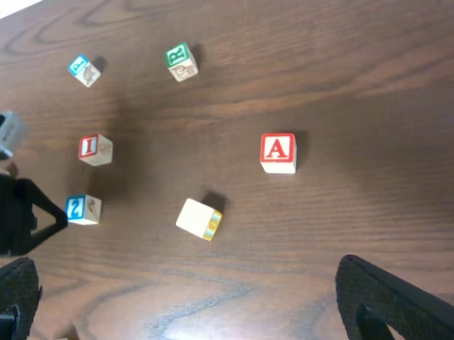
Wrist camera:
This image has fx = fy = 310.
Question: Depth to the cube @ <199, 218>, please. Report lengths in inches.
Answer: 11.7

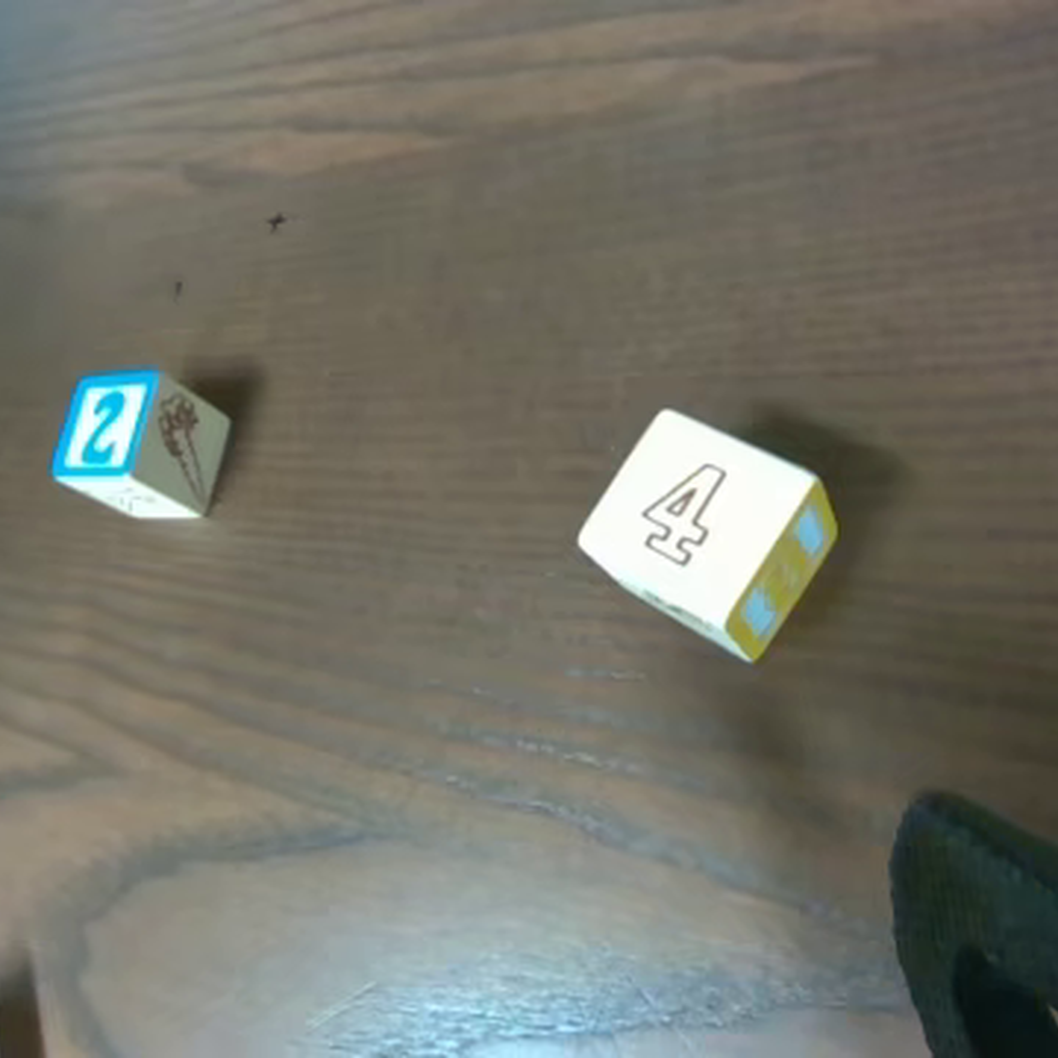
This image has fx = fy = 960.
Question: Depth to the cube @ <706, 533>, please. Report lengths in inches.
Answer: 6.3

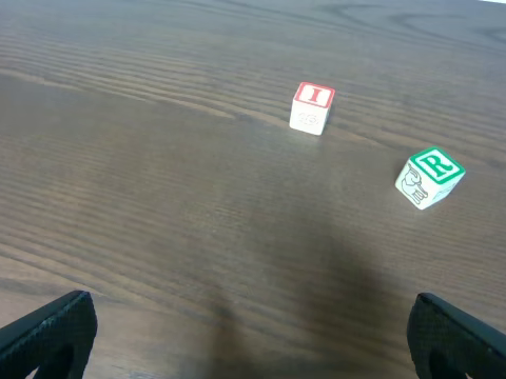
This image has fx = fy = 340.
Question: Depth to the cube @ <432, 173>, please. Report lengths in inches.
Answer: 9.5

